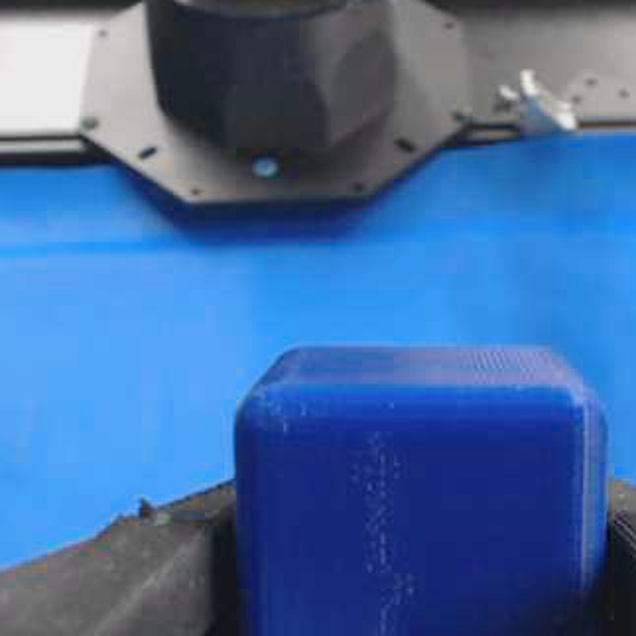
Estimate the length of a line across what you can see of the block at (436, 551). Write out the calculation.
Actual size ~ 3.5 cm
Edge pixels: (237, 551), (603, 551)
Size in pixels = 603 - 237 = 366 px
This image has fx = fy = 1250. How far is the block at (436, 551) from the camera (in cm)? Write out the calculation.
Distance from the camera = focal length * actual size / size in pixels = 1250 * 3.5 / 366 = 12.0 cm
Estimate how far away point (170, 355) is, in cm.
57.1
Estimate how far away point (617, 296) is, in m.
0.601
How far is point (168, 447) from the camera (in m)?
0.541
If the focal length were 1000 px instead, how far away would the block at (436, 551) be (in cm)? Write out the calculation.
Distance from the camera = focal length * actual size / size in pixels = 1000 * 3.5 / 366 = 9.6 cm
